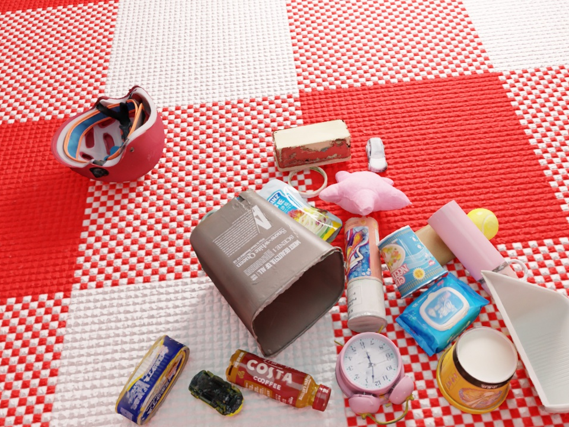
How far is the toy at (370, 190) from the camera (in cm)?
109.9
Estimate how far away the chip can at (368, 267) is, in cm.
101.7
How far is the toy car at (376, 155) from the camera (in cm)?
121.0
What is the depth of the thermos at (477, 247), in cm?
101.2
